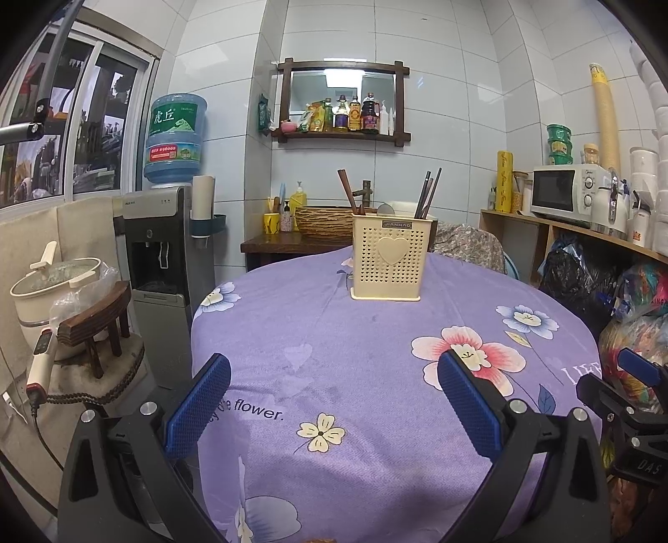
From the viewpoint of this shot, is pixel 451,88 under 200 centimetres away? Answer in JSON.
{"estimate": true}
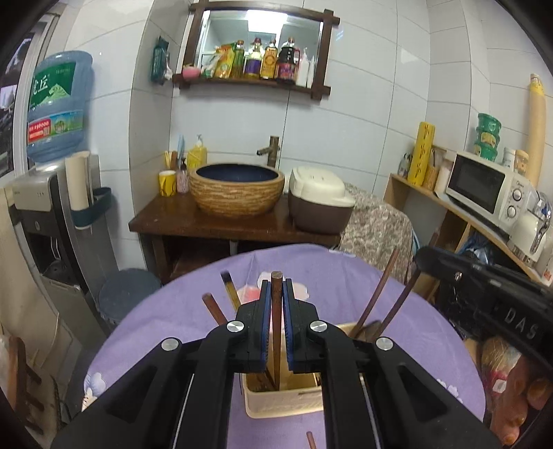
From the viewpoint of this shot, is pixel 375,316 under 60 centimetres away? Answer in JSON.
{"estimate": true}
